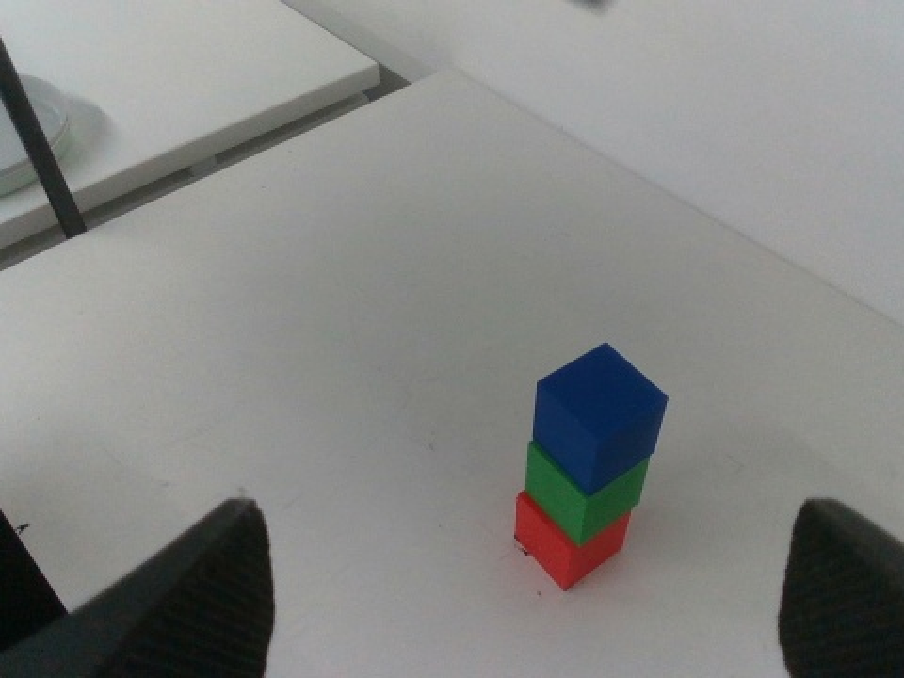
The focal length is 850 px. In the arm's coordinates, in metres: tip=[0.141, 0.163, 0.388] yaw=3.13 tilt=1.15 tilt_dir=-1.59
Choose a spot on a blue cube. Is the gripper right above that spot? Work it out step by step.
Blue cube: at (601, 405)
Where the gripper would land: below the image
Gap right in the image ≈ 0.059 m
Gap up in the image ≈ 0.222 m
Image right, in the arm's axes = (cos(yaw), sin(yaw)) = (cos(3.13), sin(3.13)) = (-1.000, 0.012)
Image up, in the arm's axes = (-sin(yaw), cos(yaw)) = (-0.012, -1.000)
Move = gap right * image right + gap up * image up = 0.059 * (-1.000, 0.012) + 0.222 * (-0.012, -1.000) = (-0.062, -0.221) m
New position = tip + move = (0.141, 0.163) + (-0.062, -0.221) = (0.079, -0.058) m
Distance to move = sqrt((-0.062)^2 + (-0.221)^2) = 0.230 m
Lined up (within 0.02 m)? 0.230 >= 0.02, so no
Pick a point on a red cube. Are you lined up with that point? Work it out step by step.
Red cube: at (567, 562)
Where the gripper would land: below the image
Gap right in the image ≈ 0.055 m
Gap up in the image ≈ 0.207 m
Image right, in the arm's axes = (cos(yaw), sin(yaw)) = (cos(3.13), sin(3.13)) = (-1.000, 0.012)
Image up, in the arm's axes = (-sin(yaw), cos(yaw)) = (-0.012, -1.000)
Move = gap right * image right + gap up * image up = 0.055 * (-1.000, 0.012) + 0.207 * (-0.012, -1.000) = (-0.057, -0.206) m
New position = tip + move = (0.141, 0.163) + (-0.057, -0.206) = (0.084, -0.043) m
Distance to move = sqrt((-0.057)^2 + (-0.206)^2) = 0.214 m
Lined up (within 0.02 m)? 0.214 >= 0.02, so no
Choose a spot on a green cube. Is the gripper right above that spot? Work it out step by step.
Green cube: at (584, 515)
Where the gripper would land: below the image
Gap right in the image ≈ 0.058 m
Gap up in the image ≈ 0.203 m
Image right, in the arm's axes = (cos(yaw), sin(yaw)) = (cos(3.13), sin(3.13)) = (-1.000, 0.012)
Image up, in the arm's axes = (-sin(yaw), cos(yaw)) = (-0.012, -1.000)
Move = gap right * image right + gap up * image up = 0.058 * (-1.000, 0.012) + 0.203 * (-0.012, -1.000) = (-0.060, -0.202) m
New position = tip + move = (0.141, 0.163) + (-0.060, -0.202) = (0.081, -0.039) m
Distance to move = sqrt((-0.060)^2 + (-0.202)^2) = 0.211 m
Lined up (within 0.02 m)? 0.211 >= 0.02, so no
